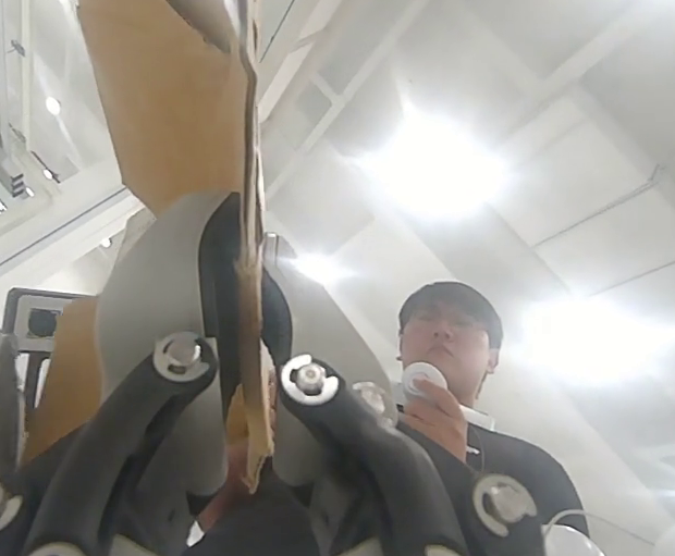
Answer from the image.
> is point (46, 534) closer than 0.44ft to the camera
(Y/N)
Y.
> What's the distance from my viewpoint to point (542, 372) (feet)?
19.2ft.
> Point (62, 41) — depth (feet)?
16.6ft.
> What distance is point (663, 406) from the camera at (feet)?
17.7ft.
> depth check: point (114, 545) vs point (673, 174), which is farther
Point (673, 174).
